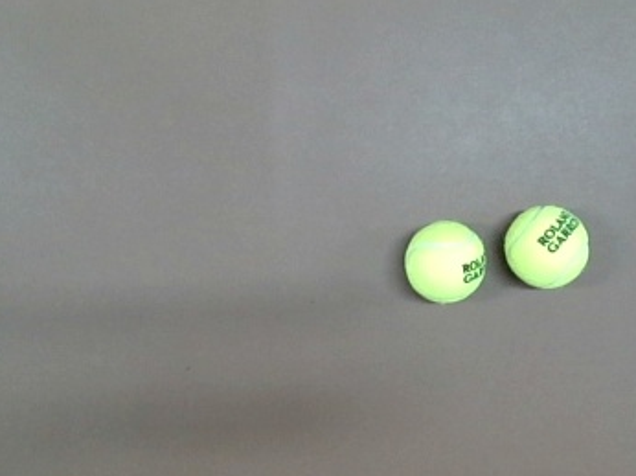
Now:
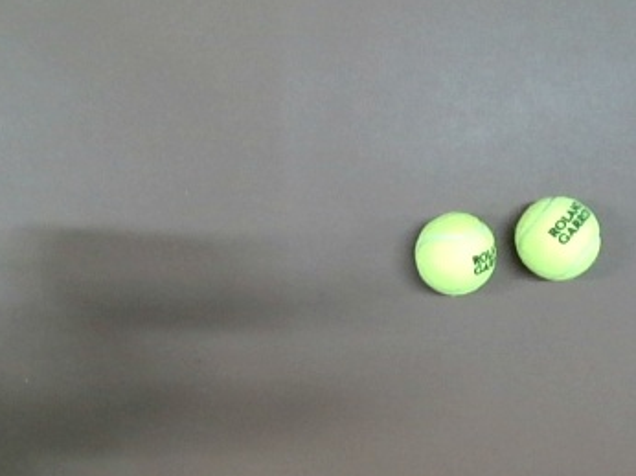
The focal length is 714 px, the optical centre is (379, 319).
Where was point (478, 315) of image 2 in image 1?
[468, 322]
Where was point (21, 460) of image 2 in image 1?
[8, 467]
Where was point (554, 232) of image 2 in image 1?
[543, 241]
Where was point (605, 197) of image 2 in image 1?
[594, 206]
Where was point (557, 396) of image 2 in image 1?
[546, 403]
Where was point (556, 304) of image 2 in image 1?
[545, 311]
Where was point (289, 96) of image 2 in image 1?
[280, 104]
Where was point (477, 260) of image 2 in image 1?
[466, 268]
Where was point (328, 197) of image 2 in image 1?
[318, 205]
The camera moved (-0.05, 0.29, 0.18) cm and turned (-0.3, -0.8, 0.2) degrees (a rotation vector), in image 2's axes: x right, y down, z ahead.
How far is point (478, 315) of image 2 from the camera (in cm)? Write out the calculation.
Match in image 1: (468, 322)
Lens distortion: small
Corrected for the turn = (468, 322) rotated by (0.3, 0.8, -0.2) degrees = (478, 318)
Shift in y = 318 - 315 = 3 px, too small to triangulate
Estimated depth ≈ 63.8 cm
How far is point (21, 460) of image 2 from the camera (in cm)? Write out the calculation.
Match in image 1: (8, 467)
Lens distortion: small
Corrected for the turn = (8, 467) rotated by (0.3, 0.8, -0.2) degrees = (21, 463)
Shift in y = 463 - 460 = 3 px, too small to triangulate
Estimated depth ≈ 67.8 cm
